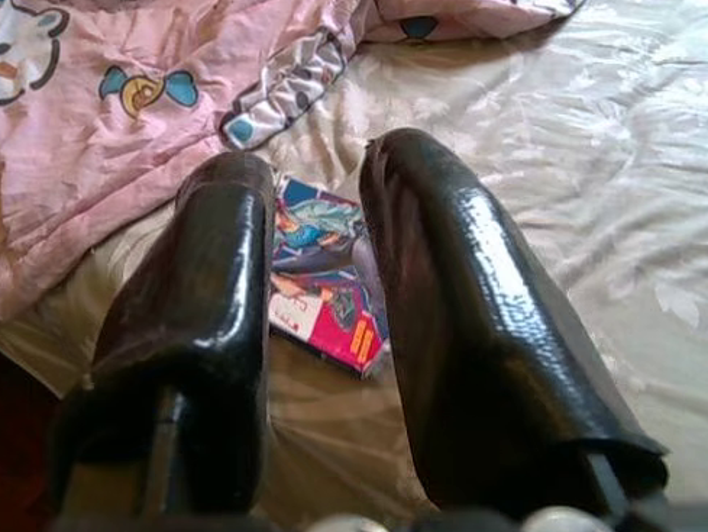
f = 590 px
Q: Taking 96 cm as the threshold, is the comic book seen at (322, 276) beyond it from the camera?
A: No
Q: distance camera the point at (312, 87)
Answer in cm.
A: About 65.9 cm
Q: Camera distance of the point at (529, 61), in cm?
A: About 70.8 cm
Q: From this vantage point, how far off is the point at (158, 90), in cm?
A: About 65.1 cm
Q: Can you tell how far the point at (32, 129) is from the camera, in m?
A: About 0.610 m
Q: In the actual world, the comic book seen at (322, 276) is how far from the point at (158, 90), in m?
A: About 0.344 m
